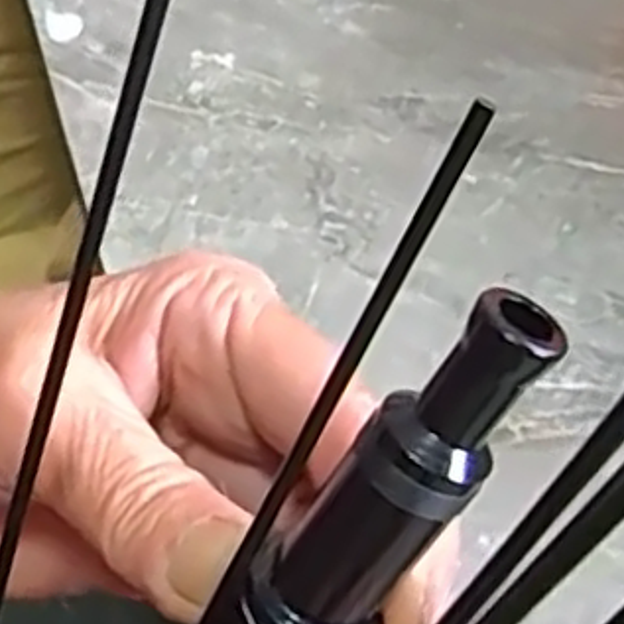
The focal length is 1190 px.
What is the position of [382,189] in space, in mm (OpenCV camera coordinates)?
(21, -36, 359)

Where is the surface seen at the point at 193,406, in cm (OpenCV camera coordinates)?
(-2.3, 1.8, 23.0)

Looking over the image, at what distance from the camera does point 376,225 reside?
35.3 centimetres

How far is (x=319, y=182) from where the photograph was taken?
1.190 ft

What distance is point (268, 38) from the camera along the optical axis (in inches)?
16.20

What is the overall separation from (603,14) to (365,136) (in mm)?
100

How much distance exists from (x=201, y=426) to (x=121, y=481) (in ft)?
0.100

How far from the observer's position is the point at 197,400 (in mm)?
230

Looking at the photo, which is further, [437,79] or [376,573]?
[437,79]

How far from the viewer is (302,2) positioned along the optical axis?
0.424 m

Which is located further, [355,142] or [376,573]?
[355,142]

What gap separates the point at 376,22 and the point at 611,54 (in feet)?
0.259

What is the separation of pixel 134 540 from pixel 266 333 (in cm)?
4.6

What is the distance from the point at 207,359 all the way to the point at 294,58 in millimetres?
203

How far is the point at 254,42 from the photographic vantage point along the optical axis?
16.14 inches

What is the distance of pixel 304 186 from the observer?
36.4 centimetres

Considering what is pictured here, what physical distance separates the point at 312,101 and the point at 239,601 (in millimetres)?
238

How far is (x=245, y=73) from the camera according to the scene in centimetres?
40.0

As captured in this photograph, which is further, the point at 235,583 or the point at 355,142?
the point at 355,142

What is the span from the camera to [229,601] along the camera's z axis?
0.180 meters

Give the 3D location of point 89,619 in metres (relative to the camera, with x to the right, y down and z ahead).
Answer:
(-0.210, 0.289, 1.094)
